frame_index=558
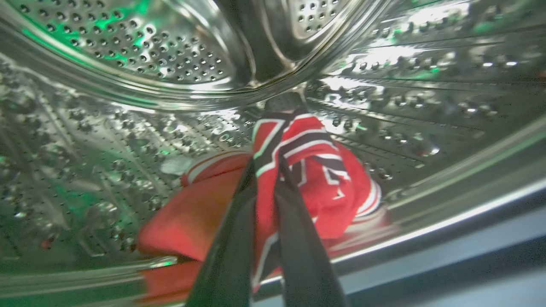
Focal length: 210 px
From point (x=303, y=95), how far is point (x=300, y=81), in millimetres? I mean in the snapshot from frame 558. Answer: 32 millimetres
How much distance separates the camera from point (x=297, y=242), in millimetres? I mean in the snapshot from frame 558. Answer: 66 millimetres
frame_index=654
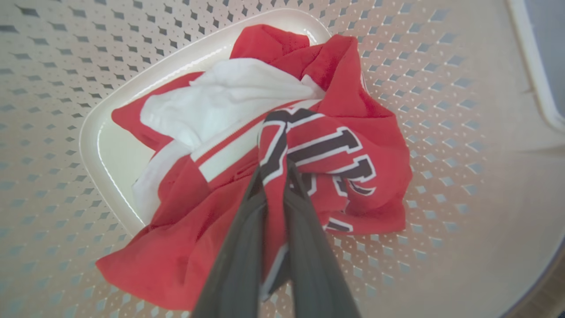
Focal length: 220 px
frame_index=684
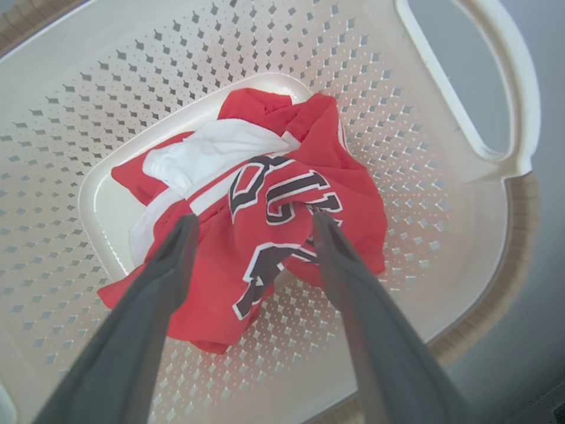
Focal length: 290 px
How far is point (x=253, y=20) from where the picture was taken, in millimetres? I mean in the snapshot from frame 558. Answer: 284 millimetres
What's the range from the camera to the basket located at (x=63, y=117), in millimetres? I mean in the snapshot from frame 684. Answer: 188 millimetres
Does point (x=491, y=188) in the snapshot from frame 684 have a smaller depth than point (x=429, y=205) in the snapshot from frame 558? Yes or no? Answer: No
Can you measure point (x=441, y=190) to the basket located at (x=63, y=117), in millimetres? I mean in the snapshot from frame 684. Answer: 263 millimetres
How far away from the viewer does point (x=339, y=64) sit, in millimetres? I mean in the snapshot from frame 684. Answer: 226 millimetres
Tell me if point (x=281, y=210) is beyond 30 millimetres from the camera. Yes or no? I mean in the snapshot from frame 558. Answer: Yes
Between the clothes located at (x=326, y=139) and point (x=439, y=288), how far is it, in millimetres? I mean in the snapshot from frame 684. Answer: 127 millimetres
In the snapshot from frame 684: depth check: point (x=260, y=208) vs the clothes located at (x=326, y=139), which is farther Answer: The clothes located at (x=326, y=139)
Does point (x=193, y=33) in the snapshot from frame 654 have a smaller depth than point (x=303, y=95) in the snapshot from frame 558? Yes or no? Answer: Yes
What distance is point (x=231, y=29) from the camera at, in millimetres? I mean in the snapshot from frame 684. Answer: 195 millimetres
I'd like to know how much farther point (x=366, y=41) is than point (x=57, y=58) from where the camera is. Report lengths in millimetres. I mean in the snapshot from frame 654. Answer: 51 millimetres
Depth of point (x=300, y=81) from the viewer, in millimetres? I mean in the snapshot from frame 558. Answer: 356 millimetres
